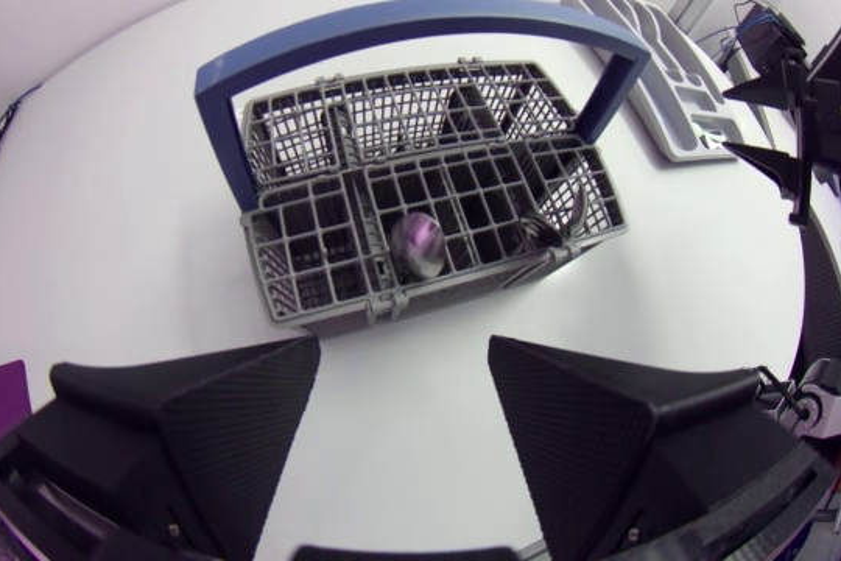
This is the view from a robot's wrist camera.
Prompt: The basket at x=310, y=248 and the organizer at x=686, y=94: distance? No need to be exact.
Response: The distance is about 60 centimetres.

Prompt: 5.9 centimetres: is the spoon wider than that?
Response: No

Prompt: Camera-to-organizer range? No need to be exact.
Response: Somewhere near 39 centimetres.

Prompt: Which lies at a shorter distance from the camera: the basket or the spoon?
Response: Going with the spoon.

